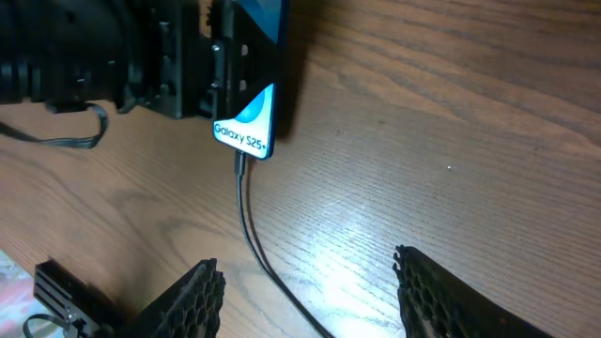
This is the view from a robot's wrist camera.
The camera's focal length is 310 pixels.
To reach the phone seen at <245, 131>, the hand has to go left.
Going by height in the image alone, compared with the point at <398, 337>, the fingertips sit higher.
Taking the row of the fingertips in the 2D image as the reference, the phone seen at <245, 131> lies above it.
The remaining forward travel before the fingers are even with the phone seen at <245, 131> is 0.179 metres.
